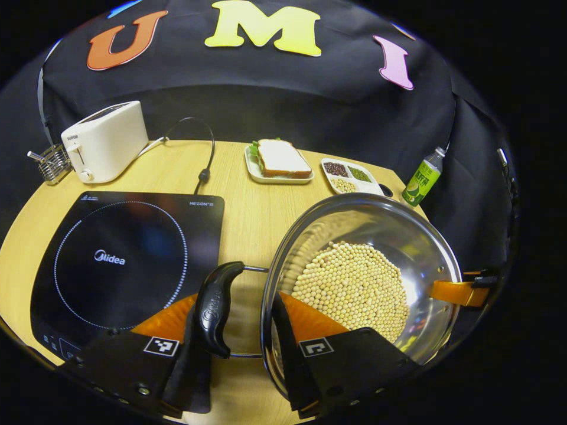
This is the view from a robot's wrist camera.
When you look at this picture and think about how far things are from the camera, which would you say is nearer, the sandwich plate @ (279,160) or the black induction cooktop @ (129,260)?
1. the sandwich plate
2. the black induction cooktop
2

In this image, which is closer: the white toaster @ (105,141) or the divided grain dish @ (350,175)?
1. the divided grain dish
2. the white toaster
2

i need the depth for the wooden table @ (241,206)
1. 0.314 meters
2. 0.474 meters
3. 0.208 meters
1

